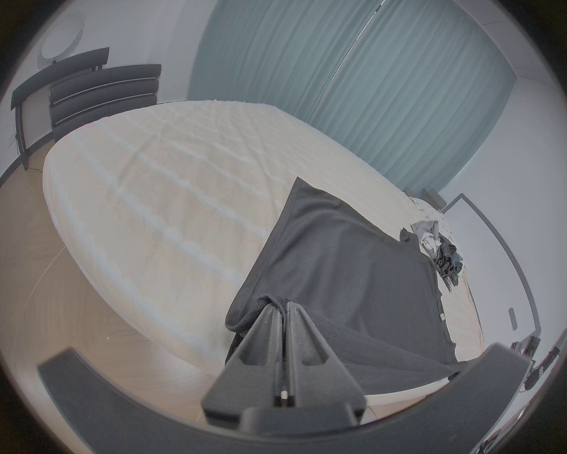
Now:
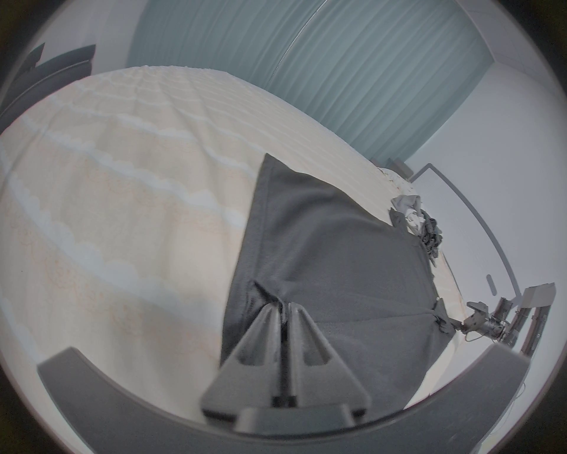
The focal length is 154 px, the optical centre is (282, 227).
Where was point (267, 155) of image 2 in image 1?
[297, 178]
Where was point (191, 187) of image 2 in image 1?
[258, 188]
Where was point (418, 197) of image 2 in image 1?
[436, 222]
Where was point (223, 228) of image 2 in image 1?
[271, 207]
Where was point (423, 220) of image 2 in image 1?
[439, 243]
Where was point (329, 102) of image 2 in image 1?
[365, 134]
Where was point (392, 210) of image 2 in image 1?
[403, 230]
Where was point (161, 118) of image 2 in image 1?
[239, 149]
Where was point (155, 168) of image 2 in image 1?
[241, 177]
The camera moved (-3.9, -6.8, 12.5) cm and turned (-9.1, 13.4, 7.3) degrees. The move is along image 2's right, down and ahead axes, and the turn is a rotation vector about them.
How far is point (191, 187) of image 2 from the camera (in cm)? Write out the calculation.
In image 1: (258, 188)
Lens distortion: too large to triangulate
Depth ≈ 11.7 cm
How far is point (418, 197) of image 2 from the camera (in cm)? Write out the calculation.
In image 1: (436, 222)
Lens distortion: too large to triangulate
Depth ≈ 55.3 cm
